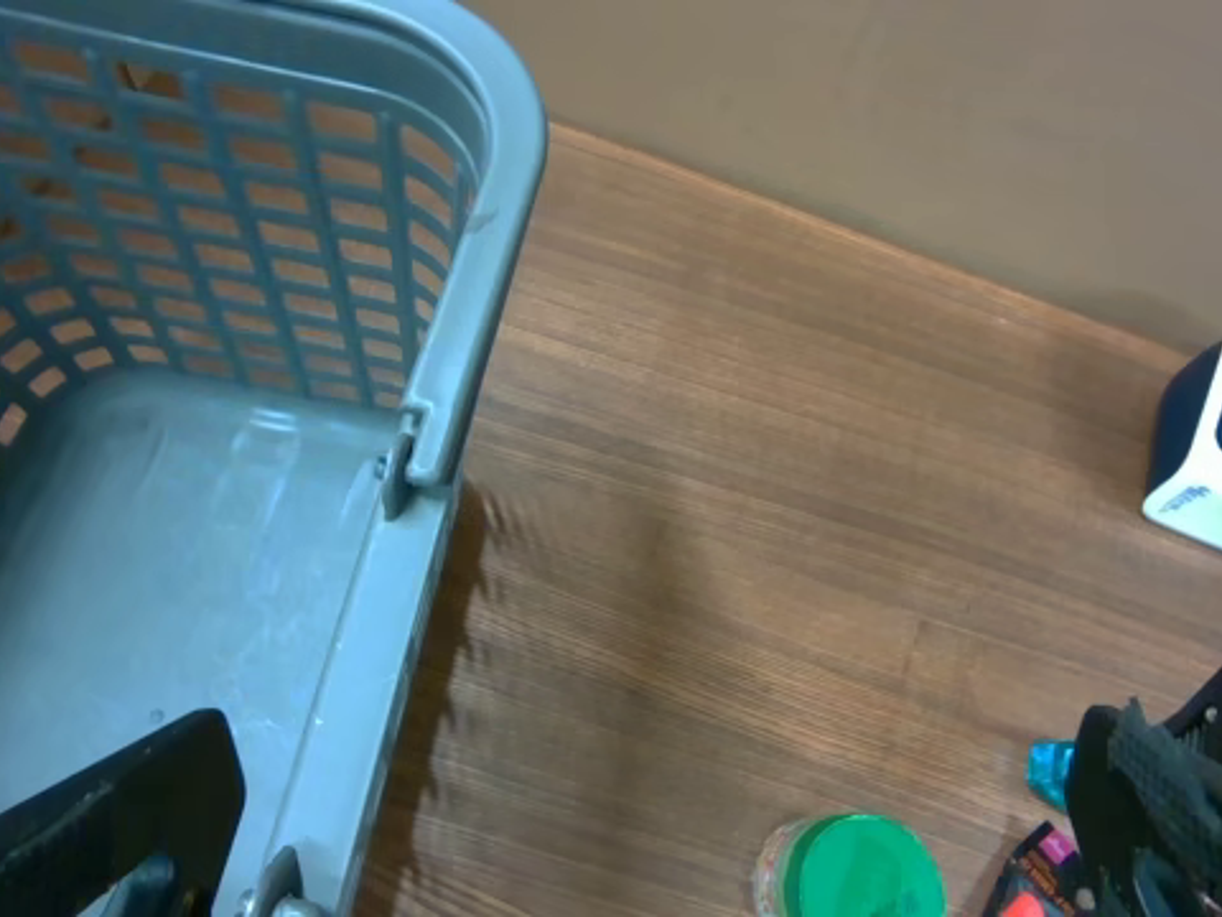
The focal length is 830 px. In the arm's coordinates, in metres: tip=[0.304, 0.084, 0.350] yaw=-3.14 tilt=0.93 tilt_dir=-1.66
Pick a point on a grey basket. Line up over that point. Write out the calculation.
Grey basket: pixel (189, 192)
Where the gripper would land: (562, 846)
Gap right in the image: about -0.172 m
Gap up in the image: about 0.234 m
Image right, in the arm's axes = (cos(yaw), sin(yaw)) = (cos(-3.14), sin(-3.14)) = (-1.000, -0.002)
Image up, in the arm's axes = (-sin(yaw), cos(yaw)) = (0.002, -1.000)
Move = gap right * image right + gap up * image up = -0.172 * (-1.000, -0.002) + 0.234 * (0.002, -1.000) = (0.172, -0.234) m
New position = tip + move = (0.304, 0.084) + (0.172, -0.234) = (0.476, -0.150) m
Length of the move = sqrt(0.172^2 + (-0.234)^2) = 0.290 m
Lined up before moving (within 0.02 m)? 0.290 >= 0.02, so no
